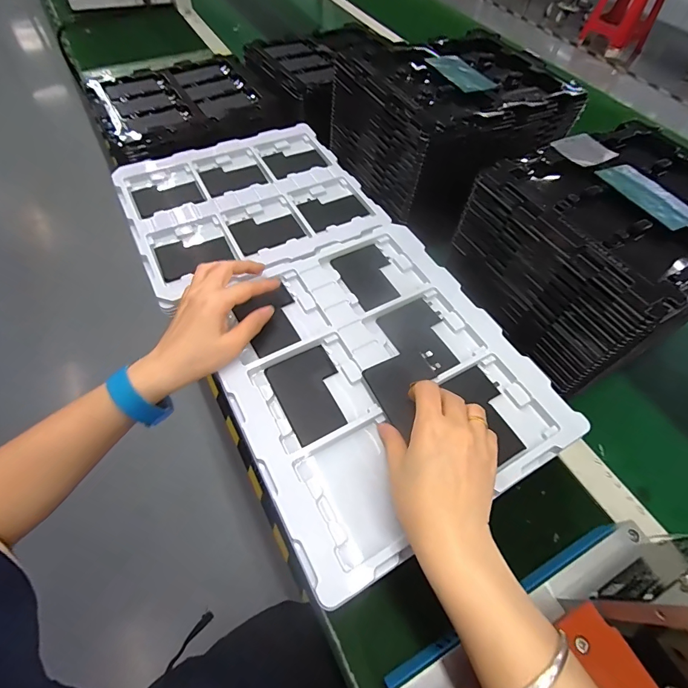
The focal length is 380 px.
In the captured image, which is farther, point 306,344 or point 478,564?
point 306,344

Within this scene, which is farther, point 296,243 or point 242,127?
point 242,127

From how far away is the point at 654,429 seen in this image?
0.449 meters

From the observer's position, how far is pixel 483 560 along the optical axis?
0.226 meters

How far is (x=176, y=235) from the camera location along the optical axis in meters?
0.501

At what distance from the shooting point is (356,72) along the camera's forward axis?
487 mm

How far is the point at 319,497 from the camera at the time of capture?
1.022 feet

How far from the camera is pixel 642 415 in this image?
457mm

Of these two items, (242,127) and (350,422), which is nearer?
(350,422)

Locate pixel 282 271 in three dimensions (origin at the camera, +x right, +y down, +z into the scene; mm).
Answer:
(-71, -84, 436)

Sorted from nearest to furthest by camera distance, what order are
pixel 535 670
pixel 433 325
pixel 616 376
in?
pixel 535 670 < pixel 433 325 < pixel 616 376

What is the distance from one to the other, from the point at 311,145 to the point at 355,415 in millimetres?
484

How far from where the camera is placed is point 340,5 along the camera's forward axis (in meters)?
1.191

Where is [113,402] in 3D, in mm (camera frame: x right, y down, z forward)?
(-201, 51, 329)

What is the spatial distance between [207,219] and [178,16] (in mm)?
936

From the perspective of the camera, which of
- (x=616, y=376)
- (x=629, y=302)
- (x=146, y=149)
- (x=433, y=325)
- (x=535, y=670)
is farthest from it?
(x=146, y=149)

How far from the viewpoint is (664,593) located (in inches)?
8.40

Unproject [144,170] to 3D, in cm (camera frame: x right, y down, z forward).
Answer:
(-29.3, -25.5, 55.3)

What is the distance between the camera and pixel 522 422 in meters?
0.355

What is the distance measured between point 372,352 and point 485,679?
0.253 metres

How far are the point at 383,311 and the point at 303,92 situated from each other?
45.6cm

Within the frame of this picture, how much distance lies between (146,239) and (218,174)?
17.3 centimetres

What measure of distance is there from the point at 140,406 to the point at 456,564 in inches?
11.31
